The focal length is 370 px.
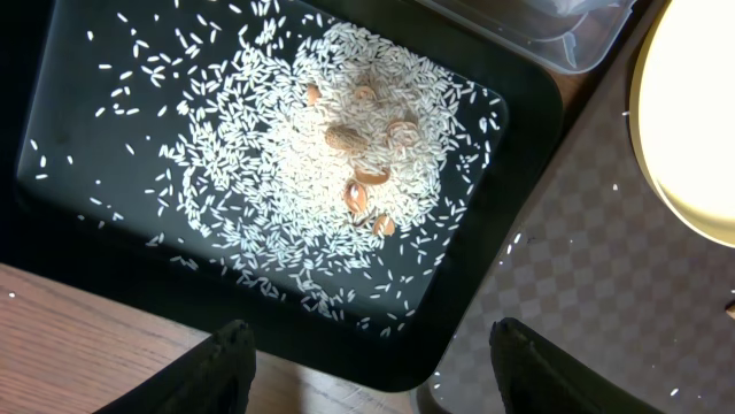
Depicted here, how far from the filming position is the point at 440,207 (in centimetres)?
22.4

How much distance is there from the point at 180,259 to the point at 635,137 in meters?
0.28

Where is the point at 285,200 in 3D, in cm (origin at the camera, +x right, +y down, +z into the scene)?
(-4.9, -0.4, 21.7)

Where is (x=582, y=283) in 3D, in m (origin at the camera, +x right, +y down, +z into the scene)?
(0.137, 0.049, 0.239)

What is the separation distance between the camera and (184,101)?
203 millimetres

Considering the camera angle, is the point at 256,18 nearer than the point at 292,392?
Yes

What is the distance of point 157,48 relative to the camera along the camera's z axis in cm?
19.6

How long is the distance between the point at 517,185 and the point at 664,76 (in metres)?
0.11

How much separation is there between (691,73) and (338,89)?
7.91 inches

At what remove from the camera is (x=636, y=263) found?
23.8 cm

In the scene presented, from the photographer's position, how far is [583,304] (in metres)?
0.24

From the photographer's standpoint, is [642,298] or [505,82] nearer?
[505,82]

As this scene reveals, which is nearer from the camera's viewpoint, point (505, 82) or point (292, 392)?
point (505, 82)

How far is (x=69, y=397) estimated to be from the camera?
243 mm

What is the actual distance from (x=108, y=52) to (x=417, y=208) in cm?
18.8

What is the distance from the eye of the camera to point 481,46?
0.613ft

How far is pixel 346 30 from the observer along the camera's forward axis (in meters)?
0.20
